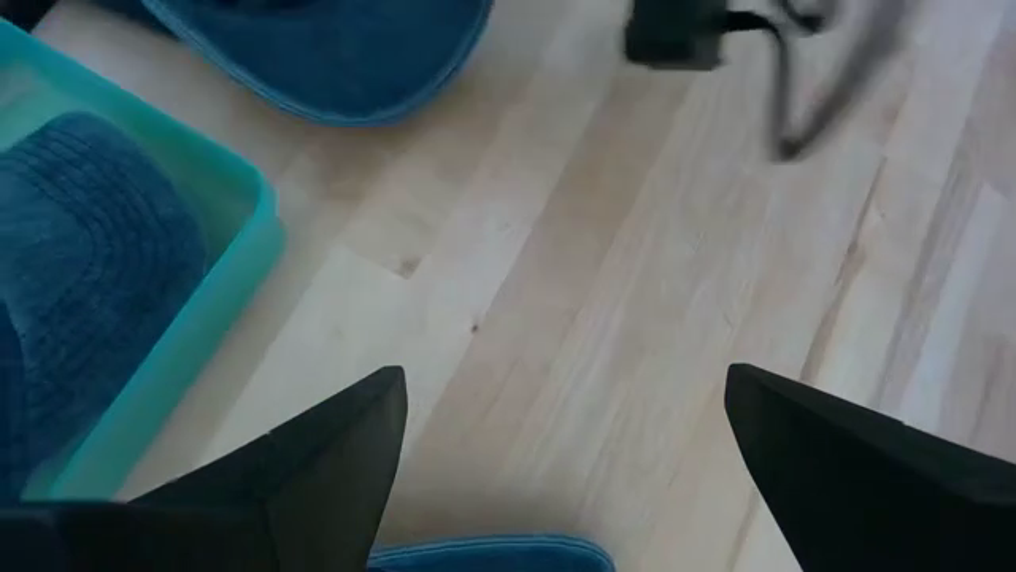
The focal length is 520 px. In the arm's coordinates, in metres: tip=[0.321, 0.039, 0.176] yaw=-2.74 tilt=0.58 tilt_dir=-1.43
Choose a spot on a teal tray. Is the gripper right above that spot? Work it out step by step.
Teal tray: at (48, 86)
Going straight down, the gripper lands at: (476, 394)
Error right in the image ≈ -0.232 m
Error up in the image ≈ 0.159 m
Image right, in the arm's axes = (cos(yaw), sin(yaw)) = (cos(-2.74), sin(-2.74)) = (-0.920, -0.391)
Image up, in the arm's axes = (-sin(yaw), cos(yaw)) = (0.391, -0.920)
Move = error right × image right + error up × image up = -0.232 × (-0.920, -0.391) + 0.159 × (0.391, -0.920) = (0.276, -0.056) m
Target = tip + move = (0.321, 0.039) + (0.276, -0.056) = (0.597, -0.017) m
Distance to move = √(0.276² + (-0.056)²) = 0.282 m
Lined up (within 0.02 m)? 0.282 ≥ 0.02, so no
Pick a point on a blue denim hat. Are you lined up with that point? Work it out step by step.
Blue denim hat: at (346, 61)
Going straight down, the gripper lands at: (476, 394)
Error right in the image ≈ -0.079 m
Error up in the image ≈ 0.187 m
Image right, in the arm's axes = (cos(yaw), sin(yaw)) = (cos(-2.74), sin(-2.74)) = (-0.920, -0.391)
Image up, in the arm's axes = (-sin(yaw), cos(yaw)) = (0.391, -0.920)
Move = error right × image right + error up × image up = -0.079 × (-0.920, -0.391) + 0.187 × (0.391, -0.920) = (0.146, -0.141) m
Target = tip + move = (0.321, 0.039) + (0.146, -0.141) = (0.467, -0.102) m
Distance to move = √(0.146² + (-0.141)²) = 0.203 m
Lined up (within 0.02 m)? 0.203 ≥ 0.02, so no
